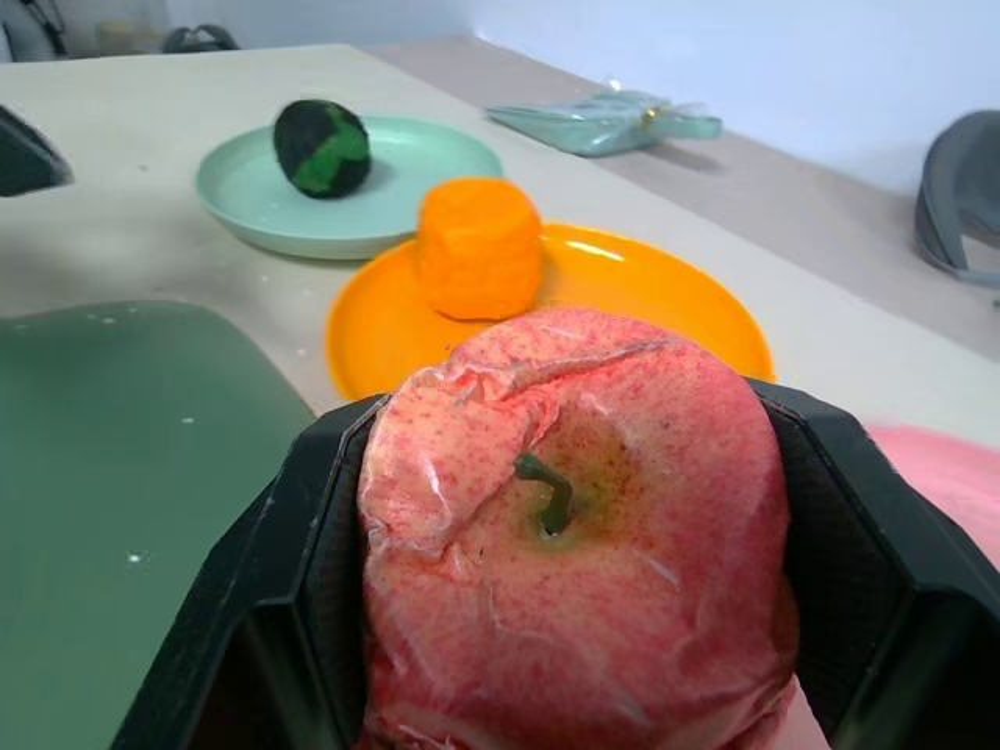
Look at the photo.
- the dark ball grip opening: 58 millimetres.
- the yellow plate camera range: 288 millimetres.
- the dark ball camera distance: 376 millimetres.
